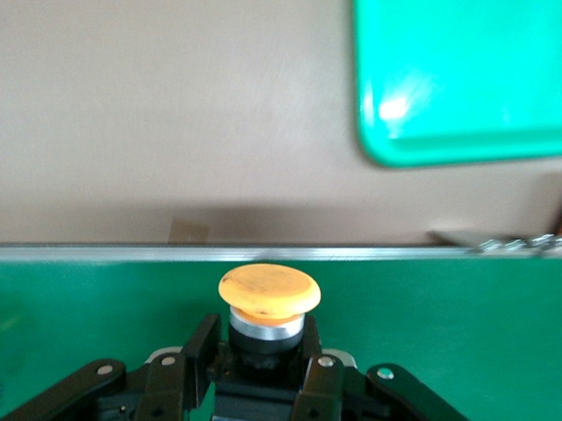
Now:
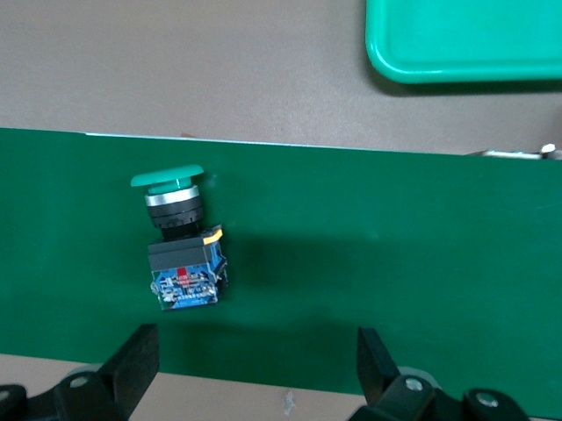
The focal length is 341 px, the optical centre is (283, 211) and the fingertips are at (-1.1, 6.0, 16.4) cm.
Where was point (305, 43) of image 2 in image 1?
[294, 121]
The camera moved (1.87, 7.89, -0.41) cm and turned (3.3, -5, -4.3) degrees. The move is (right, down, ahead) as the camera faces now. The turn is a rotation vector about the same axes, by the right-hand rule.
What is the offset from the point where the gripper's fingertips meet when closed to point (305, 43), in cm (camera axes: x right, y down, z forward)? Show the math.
Same point in image 1: (294, 121)
Lens distortion: small
Corrected for the turn = (294, 121) rotated by (-3.3, 5, 4.3) degrees = (330, 143)
Disparity in y = 143 − 43 = 100 px
Pixels from centre = 143 − 211 = -68 px
Depth = (focal length × move down − pixels from centre × move ahead) ÷ disparity = (341 × 7.89 − (-68) × (-0.41)) ÷ 100 = (2690.49 − 27.88) ÷ 100 = 2662.61 ÷ 100 = 26.6 cm
Right of the camera ≈ 1.7 cm
Down from the camera ≈ -13.3 cm
From the fingertips = (right, down, depth) − fingertips = (1.7, -13.3, 26.6) − (-1.1, 6.0, 16.4) = (2.8, -19.3, 10.2) cm
If I closed now, would that point be between the fingertips? no
